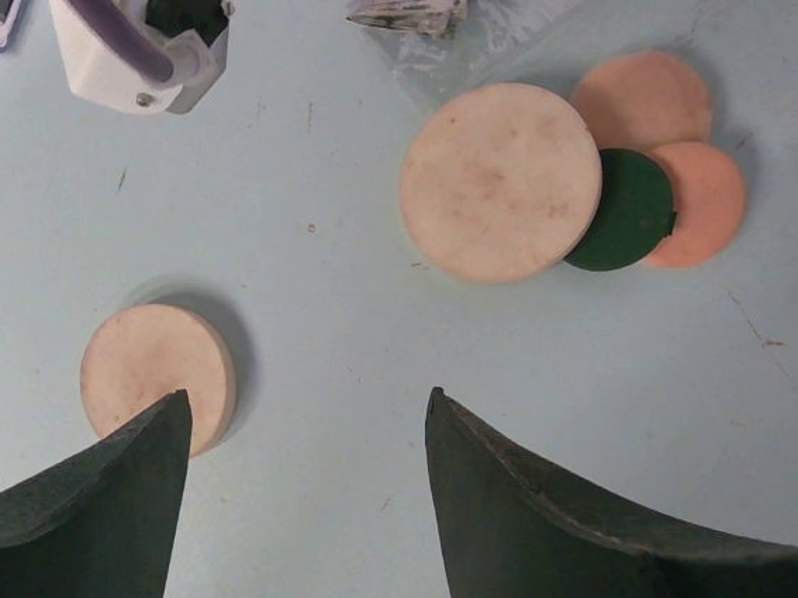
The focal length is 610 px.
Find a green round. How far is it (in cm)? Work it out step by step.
Position in the image: (636, 211)
Edges: (610, 269), (647, 156)
Apparent span = √((647 − 610)² + (269 − 156)²) = 119 px
Physical span ≈ 4.8 cm
Distance = focal length × physical span ÷ apparent span = 610 × 4.8 ÷ 119 = 24.6 cm
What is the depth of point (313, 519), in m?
0.31
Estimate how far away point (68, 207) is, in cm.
35.2
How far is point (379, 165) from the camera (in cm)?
30.2
